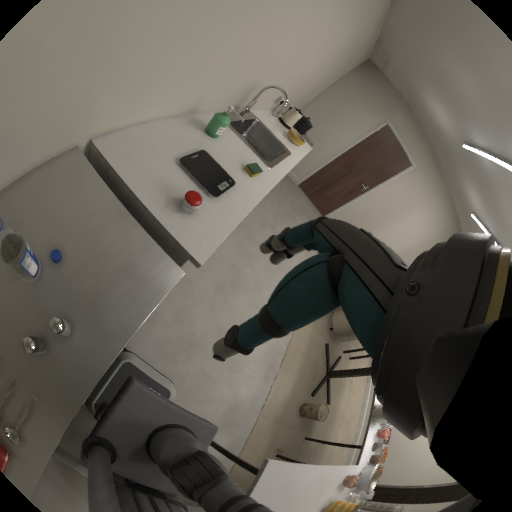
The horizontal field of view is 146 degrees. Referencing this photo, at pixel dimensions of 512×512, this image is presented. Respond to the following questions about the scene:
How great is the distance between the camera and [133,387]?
1.131 ft

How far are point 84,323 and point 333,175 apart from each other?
3.64m

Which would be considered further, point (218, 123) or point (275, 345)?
point (275, 345)

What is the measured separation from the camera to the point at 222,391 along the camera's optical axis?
129.5cm

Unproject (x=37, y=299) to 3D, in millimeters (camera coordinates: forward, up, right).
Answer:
(255, -100, -500)

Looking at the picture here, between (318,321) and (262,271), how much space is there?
104.5 cm

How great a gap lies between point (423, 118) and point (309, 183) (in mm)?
2314

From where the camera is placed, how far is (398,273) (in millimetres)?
53

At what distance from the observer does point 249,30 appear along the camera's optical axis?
17.69 inches

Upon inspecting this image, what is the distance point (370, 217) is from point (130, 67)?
12.691ft

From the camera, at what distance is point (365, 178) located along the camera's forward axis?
2.90 meters

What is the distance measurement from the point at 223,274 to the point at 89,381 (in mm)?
1477

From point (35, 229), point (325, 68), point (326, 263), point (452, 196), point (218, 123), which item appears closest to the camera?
point (326, 263)

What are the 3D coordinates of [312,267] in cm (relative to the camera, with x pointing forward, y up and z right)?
(7.8, -0.5, 2.2)

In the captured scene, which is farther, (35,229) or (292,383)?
(292,383)

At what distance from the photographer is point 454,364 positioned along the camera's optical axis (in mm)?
11

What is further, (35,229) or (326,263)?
(35,229)

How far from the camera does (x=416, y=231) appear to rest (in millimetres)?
2963

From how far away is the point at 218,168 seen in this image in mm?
786

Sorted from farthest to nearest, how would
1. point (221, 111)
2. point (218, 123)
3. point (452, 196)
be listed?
point (452, 196)
point (221, 111)
point (218, 123)

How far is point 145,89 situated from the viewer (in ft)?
1.51

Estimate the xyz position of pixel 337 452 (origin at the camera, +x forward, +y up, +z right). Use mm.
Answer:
(1682, -2753, 1142)

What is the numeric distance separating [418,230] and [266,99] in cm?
348.3
